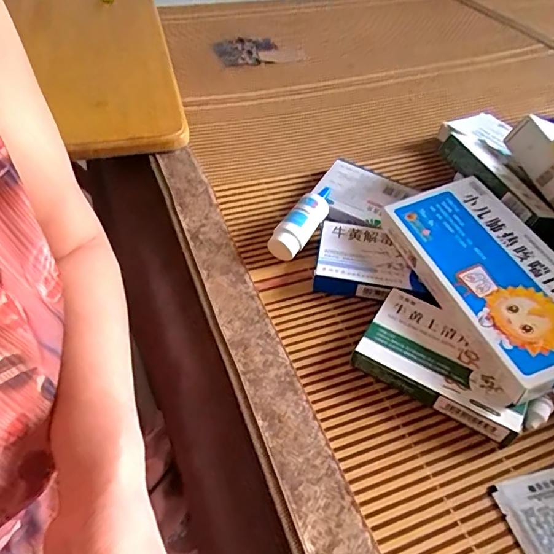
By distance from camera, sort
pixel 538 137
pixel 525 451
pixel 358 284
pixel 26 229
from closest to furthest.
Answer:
1. pixel 26 229
2. pixel 525 451
3. pixel 358 284
4. pixel 538 137

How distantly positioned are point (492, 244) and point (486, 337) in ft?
0.322

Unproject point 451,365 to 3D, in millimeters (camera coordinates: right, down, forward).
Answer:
(139, 71, 372)

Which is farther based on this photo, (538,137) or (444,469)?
(538,137)

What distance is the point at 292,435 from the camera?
0.346 meters

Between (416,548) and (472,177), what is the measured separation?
335mm

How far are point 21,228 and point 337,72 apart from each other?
1.918 ft

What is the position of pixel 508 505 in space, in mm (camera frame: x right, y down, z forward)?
(157, 155, 316)

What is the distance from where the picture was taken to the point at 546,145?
0.467 m

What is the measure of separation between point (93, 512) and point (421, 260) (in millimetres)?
321

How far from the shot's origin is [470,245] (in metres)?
0.418

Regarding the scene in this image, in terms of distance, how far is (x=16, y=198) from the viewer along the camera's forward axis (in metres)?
0.249

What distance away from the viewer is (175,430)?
365 mm

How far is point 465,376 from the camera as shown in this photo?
1.200 ft

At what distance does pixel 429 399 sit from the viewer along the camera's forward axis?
0.370 metres

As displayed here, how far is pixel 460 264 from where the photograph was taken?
1.339 ft

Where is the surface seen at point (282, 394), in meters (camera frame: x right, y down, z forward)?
(0.005, 0.093, 0.368)

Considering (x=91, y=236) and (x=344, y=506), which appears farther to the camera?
(x=91, y=236)

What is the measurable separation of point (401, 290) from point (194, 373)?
0.643ft

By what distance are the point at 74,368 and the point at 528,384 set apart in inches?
12.06

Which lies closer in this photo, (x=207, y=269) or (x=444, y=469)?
(x=444, y=469)

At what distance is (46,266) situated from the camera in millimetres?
287

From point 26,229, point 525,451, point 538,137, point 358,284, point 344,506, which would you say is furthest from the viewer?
point 538,137
